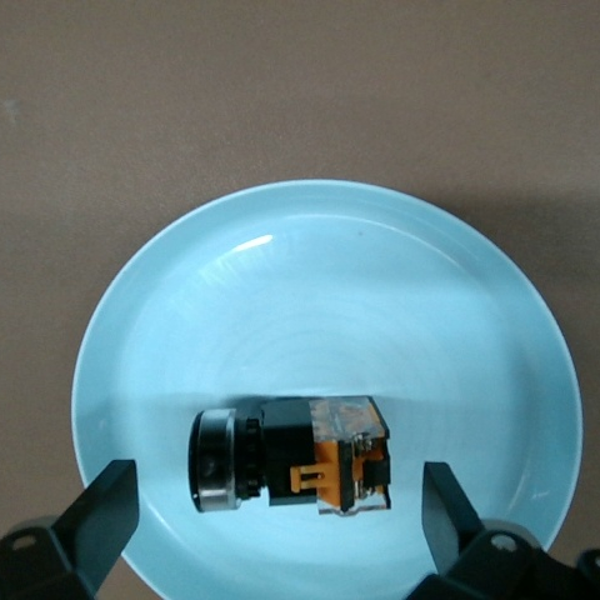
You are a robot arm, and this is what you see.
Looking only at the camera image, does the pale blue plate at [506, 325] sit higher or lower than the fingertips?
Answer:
Higher.
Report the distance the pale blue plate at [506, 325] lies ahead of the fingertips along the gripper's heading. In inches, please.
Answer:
0.4 inches.
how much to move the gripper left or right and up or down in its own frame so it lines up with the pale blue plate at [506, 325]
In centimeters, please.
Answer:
8.0 centimeters right / 5.4 centimeters up.
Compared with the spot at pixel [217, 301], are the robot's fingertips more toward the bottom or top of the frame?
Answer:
Bottom.
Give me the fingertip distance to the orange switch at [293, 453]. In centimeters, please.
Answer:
1.5 centimeters.
